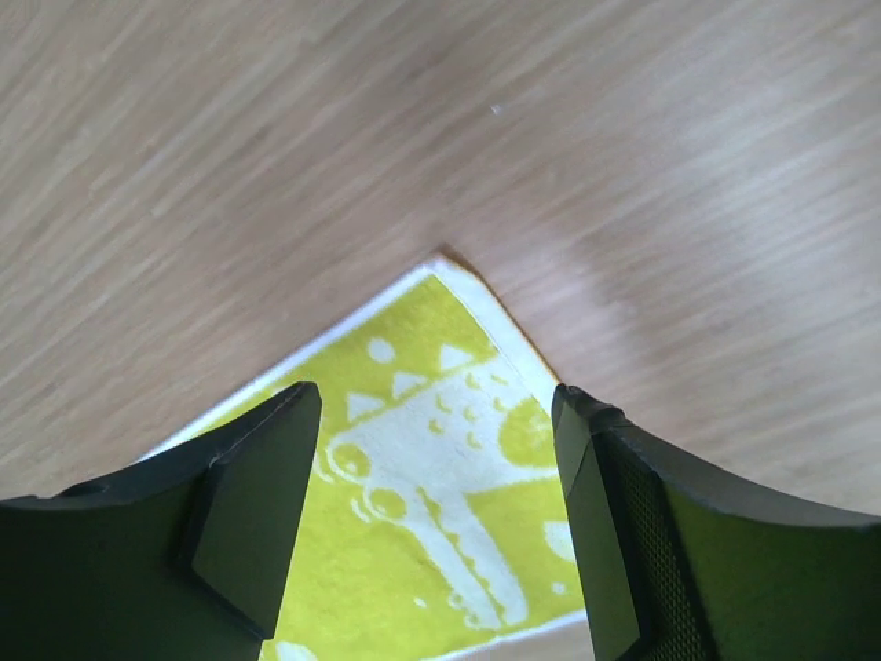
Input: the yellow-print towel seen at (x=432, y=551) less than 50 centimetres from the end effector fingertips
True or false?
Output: True
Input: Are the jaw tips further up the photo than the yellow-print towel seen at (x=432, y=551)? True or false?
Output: True
